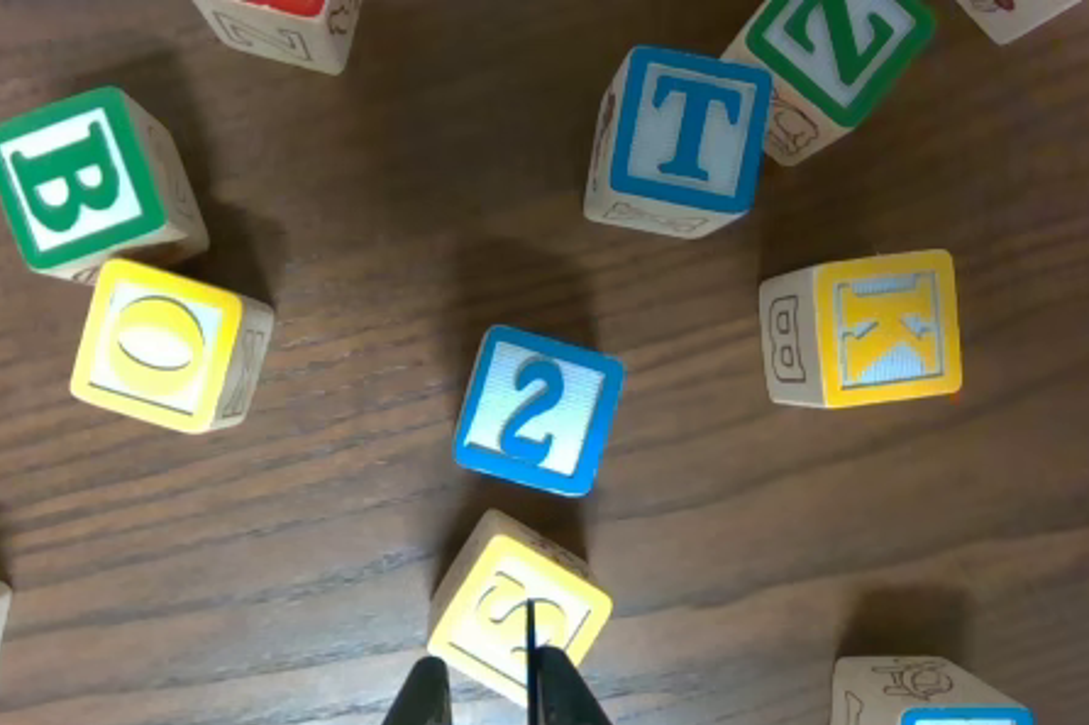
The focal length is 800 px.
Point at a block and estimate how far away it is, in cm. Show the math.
Pixel: (94, 186)
Endpoints: (7, 220), (179, 159)
Size in pixels = sqrt((179 - 7)^2 + (220 - 159)^2) = 182 px
Real size ≈ 3.8 cm
Depth = focal length * real size / size in pixels = 800 * 3.8 / 182 = 16.7 cm
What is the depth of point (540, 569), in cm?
16.6
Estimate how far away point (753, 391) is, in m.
0.195
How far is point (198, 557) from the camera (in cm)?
19.4
